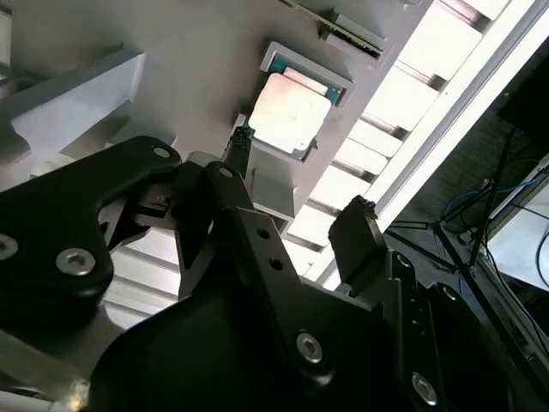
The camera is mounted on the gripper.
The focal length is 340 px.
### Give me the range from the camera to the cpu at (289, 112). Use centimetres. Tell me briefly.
In this image, the depth of the cpu at (289, 112) is roughly 21.3 centimetres.

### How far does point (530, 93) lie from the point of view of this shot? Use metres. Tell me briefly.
The distance between the lens and point (530, 93) is 1.015 metres.

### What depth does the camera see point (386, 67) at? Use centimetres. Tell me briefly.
From the viewpoint of this photo, point (386, 67) is 21.2 centimetres away.

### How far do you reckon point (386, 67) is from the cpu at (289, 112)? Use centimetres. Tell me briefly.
distance from point (386, 67) to the cpu at (289, 112) is roughly 6.7 centimetres

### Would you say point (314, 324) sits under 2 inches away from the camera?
no

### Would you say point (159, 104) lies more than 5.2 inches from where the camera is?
yes

